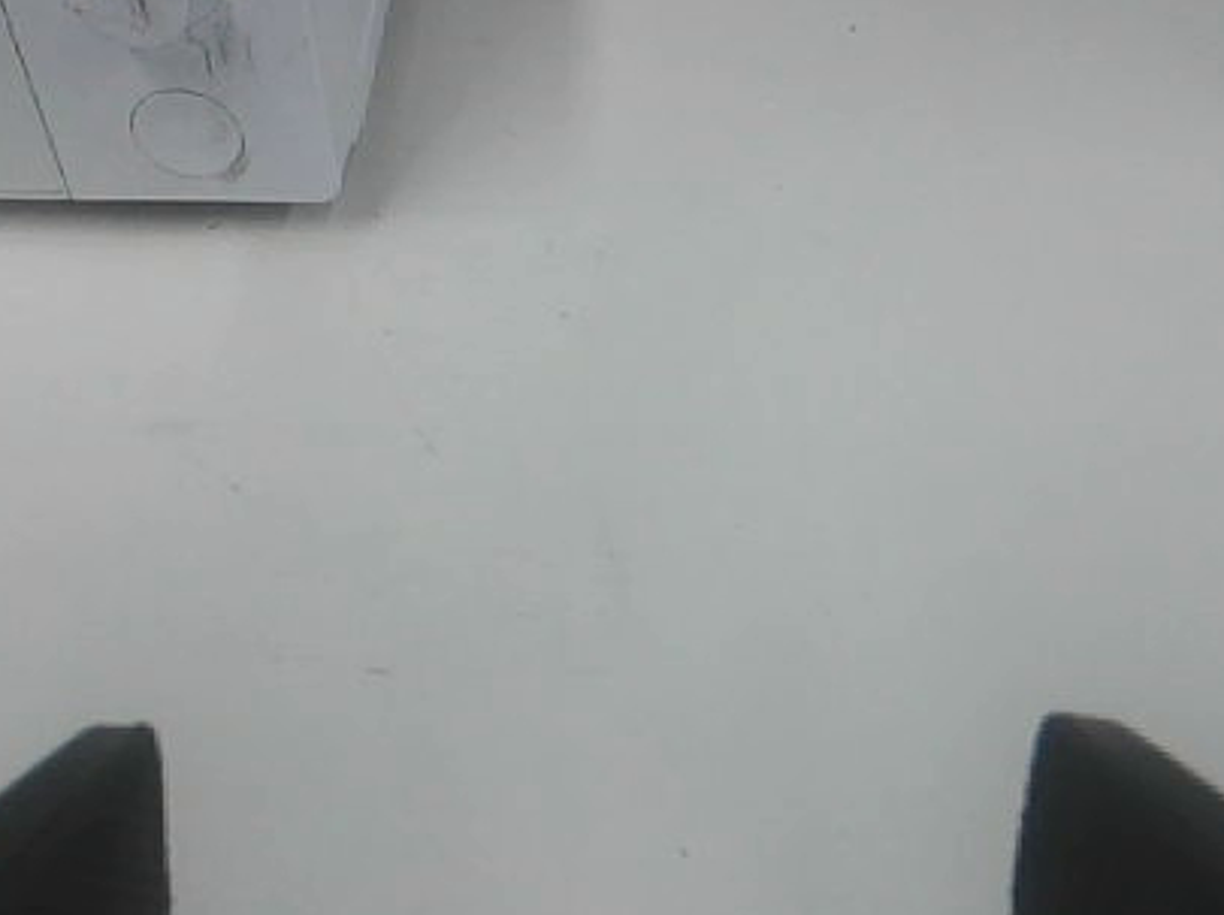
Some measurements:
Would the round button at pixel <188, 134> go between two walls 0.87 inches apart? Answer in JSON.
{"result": false}
